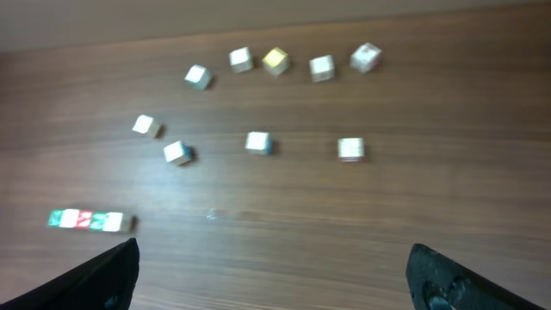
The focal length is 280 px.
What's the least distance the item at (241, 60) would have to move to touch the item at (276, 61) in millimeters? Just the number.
25
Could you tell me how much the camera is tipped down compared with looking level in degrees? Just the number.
70
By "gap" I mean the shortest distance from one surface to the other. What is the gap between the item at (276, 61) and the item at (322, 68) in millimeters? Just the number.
39
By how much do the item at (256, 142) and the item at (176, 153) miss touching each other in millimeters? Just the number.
105
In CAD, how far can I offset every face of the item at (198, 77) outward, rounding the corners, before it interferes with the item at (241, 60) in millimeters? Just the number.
47
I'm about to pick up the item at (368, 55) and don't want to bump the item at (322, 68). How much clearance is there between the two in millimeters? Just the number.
28
